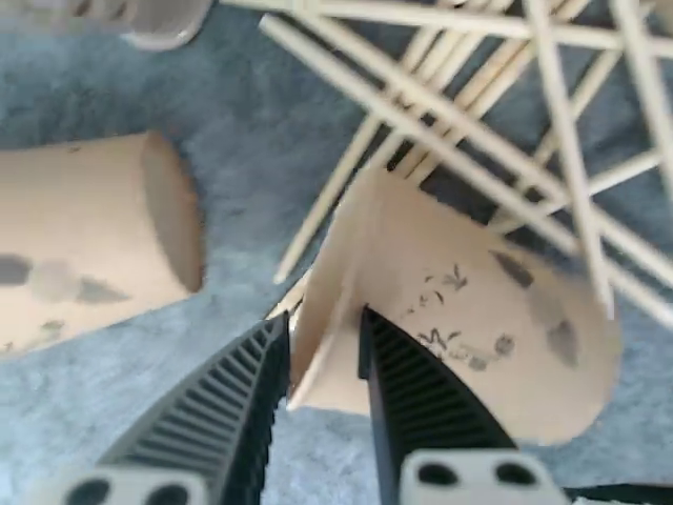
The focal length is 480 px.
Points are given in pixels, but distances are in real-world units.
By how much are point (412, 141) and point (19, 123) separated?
0.405 feet

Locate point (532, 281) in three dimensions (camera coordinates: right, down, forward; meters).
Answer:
(0.072, 0.013, 0.165)

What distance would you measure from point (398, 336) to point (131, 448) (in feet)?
0.21

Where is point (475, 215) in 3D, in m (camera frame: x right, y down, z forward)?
(0.056, -0.011, 0.177)

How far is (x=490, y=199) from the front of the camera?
0.17m

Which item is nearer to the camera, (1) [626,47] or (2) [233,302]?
(1) [626,47]

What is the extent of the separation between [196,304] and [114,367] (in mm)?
53

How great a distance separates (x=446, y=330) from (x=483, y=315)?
0.01m

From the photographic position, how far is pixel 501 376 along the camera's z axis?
6.21 inches

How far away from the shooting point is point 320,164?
15.6cm

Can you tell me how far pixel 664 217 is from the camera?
0.581 feet

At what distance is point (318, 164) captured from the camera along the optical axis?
0.16 metres

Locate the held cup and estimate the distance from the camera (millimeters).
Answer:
(472, 317), 153 millimeters

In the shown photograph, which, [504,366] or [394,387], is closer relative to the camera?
[394,387]

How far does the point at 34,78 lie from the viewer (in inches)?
5.52

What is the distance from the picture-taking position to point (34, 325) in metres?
0.14

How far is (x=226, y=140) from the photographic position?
0.15 m

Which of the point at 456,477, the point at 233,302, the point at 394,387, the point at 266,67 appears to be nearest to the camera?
the point at 456,477
